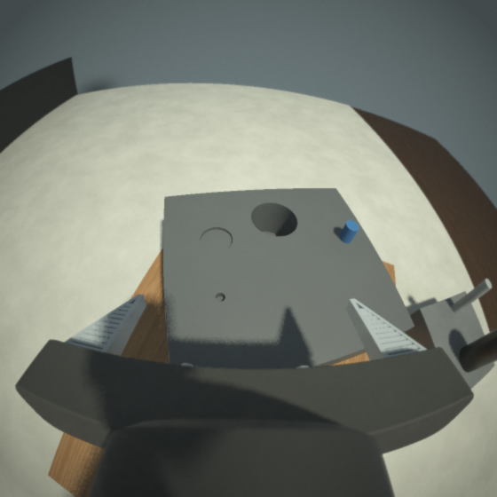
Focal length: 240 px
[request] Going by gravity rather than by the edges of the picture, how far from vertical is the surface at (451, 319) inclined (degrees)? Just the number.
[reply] 90
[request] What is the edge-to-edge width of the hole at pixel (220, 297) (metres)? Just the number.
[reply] 0.007
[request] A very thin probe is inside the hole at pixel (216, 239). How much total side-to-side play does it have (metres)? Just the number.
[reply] 0.028
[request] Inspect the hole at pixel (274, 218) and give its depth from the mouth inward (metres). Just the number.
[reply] 0.044
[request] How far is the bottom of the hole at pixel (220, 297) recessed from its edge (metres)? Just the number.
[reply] 0.006
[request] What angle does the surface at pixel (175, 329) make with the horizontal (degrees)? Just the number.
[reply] 0
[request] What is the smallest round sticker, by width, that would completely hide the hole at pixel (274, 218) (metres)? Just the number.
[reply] 0.045
